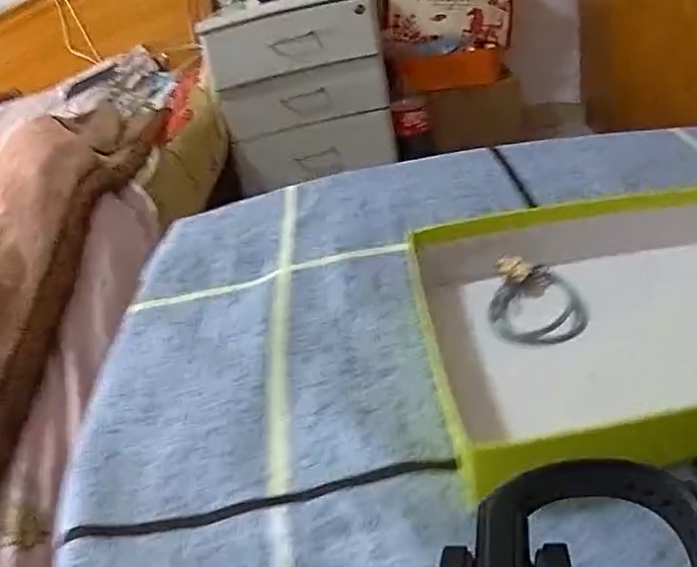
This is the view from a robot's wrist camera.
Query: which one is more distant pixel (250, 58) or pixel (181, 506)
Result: Pixel (250, 58), I'd say.
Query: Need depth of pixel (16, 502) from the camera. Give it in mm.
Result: 437 mm.
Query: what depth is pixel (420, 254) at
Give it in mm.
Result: Its depth is about 303 mm.
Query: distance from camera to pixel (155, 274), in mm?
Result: The camera is 394 mm from pixel (155, 274).
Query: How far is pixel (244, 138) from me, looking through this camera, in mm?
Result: About 1392 mm from the camera.
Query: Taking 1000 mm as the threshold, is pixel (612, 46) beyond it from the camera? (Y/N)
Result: Y.
